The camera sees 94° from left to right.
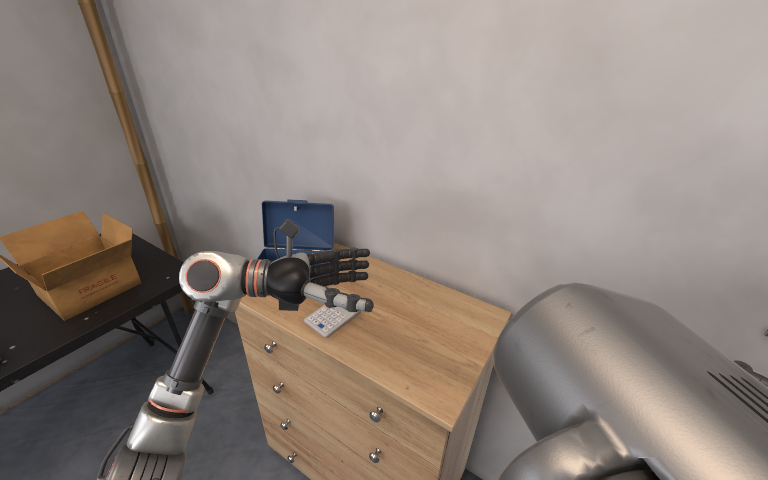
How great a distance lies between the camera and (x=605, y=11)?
706 mm

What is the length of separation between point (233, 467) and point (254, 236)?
41.08 inches

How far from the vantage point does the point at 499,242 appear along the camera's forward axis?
1.047 meters

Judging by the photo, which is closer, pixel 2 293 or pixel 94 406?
pixel 2 293

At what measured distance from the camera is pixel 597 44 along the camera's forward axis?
28.91 inches

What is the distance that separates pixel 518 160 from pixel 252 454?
1.684 metres

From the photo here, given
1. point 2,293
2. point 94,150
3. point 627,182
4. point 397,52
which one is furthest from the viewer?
point 94,150

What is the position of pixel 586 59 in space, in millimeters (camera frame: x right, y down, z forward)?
(425, -379, 755)

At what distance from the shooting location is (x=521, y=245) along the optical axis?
101.3cm

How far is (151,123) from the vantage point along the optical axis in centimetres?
185.4

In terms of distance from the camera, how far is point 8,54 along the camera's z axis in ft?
4.760

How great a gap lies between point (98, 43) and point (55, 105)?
1.126ft

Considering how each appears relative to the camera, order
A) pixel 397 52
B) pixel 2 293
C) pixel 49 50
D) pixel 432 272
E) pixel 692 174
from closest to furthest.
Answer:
pixel 692 174, pixel 397 52, pixel 432 272, pixel 2 293, pixel 49 50

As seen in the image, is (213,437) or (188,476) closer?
(188,476)

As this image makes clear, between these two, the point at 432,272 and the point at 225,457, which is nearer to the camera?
the point at 432,272

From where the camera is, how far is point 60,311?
127.3 centimetres

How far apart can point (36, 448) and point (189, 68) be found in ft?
6.059

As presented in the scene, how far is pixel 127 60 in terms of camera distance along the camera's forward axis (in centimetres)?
172.6

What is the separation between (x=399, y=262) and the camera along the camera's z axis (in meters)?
1.302

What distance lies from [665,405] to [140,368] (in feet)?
8.214

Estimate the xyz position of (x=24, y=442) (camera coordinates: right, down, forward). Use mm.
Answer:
(-1666, 938, 1665)

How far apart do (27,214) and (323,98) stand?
5.099ft

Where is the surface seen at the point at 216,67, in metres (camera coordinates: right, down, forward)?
(-0.652, -0.672, 1.399)
